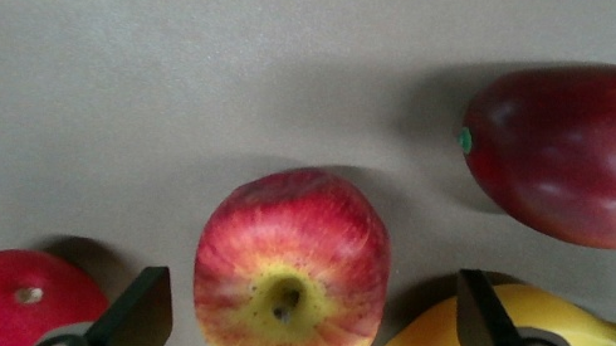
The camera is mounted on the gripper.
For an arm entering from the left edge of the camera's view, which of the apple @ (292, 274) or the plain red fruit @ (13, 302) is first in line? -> The plain red fruit.
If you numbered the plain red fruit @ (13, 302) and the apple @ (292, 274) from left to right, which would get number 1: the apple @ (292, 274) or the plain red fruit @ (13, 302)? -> The plain red fruit.
